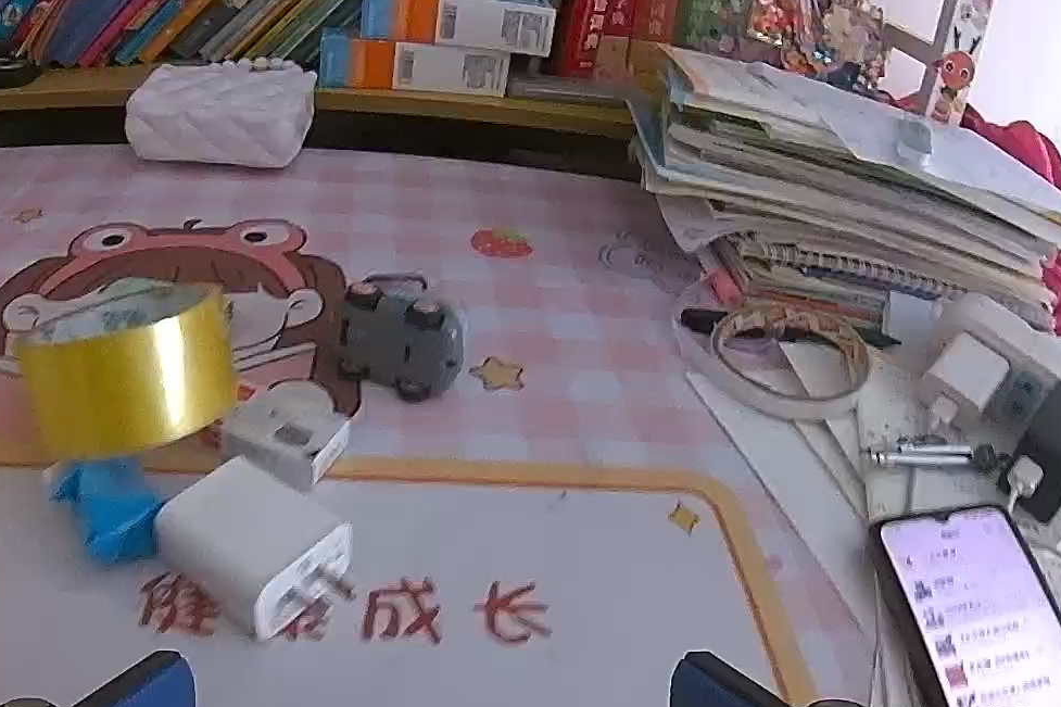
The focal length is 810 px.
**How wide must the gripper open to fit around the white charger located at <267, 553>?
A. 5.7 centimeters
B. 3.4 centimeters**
A. 5.7 centimeters

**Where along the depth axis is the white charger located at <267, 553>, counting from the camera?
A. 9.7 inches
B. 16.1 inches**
A. 9.7 inches

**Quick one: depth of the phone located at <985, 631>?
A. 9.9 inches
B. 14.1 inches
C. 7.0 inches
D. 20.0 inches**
A. 9.9 inches

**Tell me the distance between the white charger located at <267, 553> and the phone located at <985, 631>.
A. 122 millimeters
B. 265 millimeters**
B. 265 millimeters

